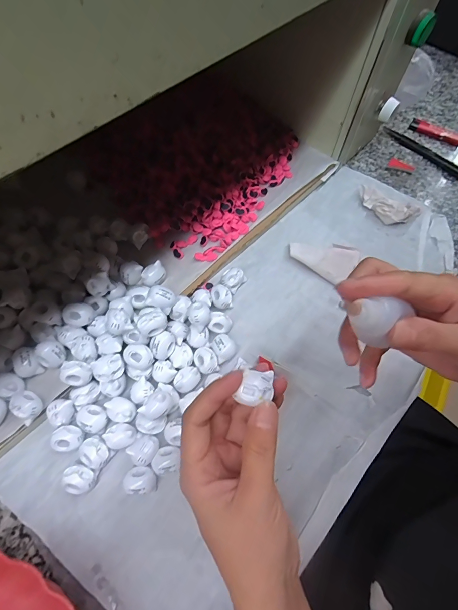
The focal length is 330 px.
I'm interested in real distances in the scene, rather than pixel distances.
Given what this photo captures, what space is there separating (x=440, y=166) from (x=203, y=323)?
0.43m

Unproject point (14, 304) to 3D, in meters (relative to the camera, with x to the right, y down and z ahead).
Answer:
(-0.184, -0.001, 0.285)

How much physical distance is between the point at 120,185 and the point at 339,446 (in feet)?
1.19

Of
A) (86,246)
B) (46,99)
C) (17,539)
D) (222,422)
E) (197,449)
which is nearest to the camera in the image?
(46,99)

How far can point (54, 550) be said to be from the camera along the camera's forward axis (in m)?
0.25

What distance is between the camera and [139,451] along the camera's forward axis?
26.3 cm

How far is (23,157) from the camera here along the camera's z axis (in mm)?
133

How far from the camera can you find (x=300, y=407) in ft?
1.00

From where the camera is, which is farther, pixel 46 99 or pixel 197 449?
pixel 197 449

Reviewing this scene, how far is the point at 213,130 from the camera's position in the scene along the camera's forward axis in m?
0.42

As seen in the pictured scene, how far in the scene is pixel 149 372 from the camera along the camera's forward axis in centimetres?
29.6

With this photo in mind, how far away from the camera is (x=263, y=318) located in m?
0.34

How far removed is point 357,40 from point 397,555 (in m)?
0.45

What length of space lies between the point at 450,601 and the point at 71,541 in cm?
25.6

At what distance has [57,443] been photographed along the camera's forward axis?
0.27m

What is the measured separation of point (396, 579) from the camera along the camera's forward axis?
0.22 metres

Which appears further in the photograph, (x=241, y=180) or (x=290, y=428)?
(x=241, y=180)

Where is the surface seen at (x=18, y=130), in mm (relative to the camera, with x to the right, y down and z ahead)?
(-80, -66, 126)

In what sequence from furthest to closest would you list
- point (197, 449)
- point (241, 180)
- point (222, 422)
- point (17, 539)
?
point (241, 180)
point (17, 539)
point (222, 422)
point (197, 449)

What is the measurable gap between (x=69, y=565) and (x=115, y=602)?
0.04 m

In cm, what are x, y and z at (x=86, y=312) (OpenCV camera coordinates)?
(-12.5, 0.6, 29.0)

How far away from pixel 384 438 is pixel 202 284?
0.743ft

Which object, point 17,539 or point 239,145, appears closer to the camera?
point 17,539
